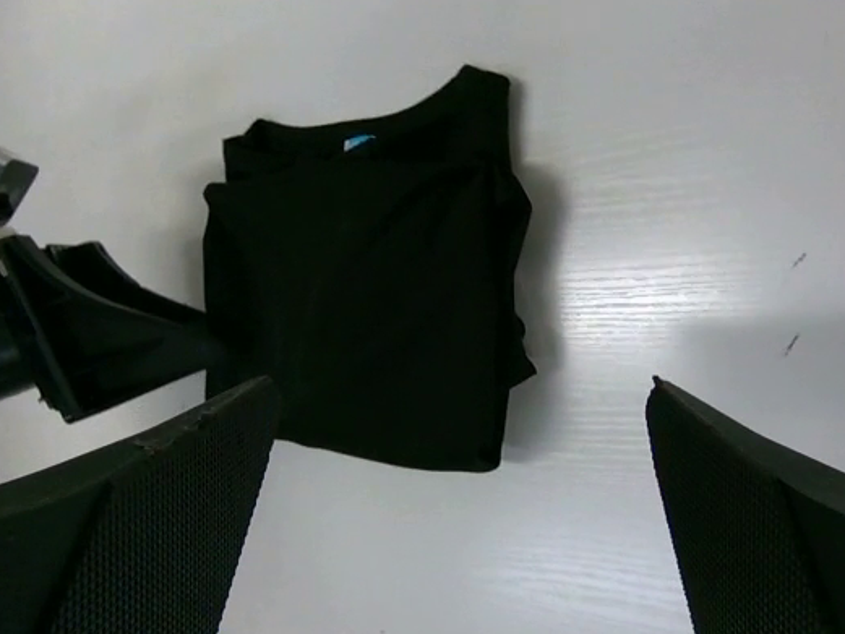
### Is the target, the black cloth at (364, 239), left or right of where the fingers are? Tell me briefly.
Looks like left.

